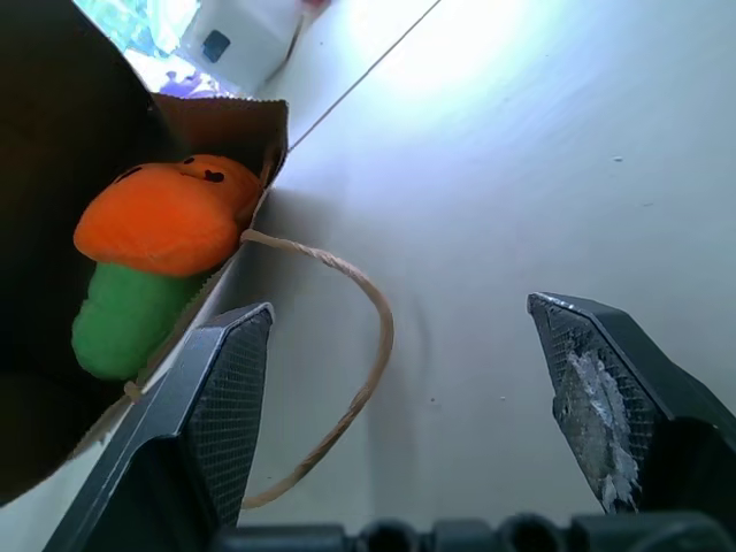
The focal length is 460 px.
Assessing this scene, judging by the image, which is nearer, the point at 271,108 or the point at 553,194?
the point at 553,194

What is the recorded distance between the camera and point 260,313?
9.9 cm

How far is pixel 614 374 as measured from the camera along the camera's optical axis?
2.74 inches

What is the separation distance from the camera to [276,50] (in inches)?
18.24

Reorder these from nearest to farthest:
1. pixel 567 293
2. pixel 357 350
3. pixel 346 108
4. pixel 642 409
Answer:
1. pixel 642 409
2. pixel 567 293
3. pixel 357 350
4. pixel 346 108

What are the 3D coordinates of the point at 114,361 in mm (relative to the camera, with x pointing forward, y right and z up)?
(213, -117, -41)

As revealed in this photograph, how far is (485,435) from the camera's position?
0.12 metres

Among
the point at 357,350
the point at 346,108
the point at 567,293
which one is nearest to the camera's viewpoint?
the point at 567,293

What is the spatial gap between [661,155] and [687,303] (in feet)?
0.14

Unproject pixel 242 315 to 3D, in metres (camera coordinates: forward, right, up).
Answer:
(0.090, -0.024, -0.008)

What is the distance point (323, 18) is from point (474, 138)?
1.095 feet

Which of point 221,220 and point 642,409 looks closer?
point 642,409

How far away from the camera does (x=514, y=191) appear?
0.15 meters

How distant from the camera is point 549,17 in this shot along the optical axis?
179 millimetres

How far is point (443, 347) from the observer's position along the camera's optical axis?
0.464 feet

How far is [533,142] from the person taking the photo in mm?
154

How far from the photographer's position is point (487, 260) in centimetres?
14.6

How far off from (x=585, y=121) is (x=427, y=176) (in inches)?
2.49

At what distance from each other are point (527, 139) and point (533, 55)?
0.142 ft

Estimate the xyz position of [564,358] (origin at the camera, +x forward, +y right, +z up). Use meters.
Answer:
(0.087, 0.039, -0.016)

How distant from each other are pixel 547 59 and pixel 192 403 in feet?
0.56

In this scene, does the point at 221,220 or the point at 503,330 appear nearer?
the point at 503,330
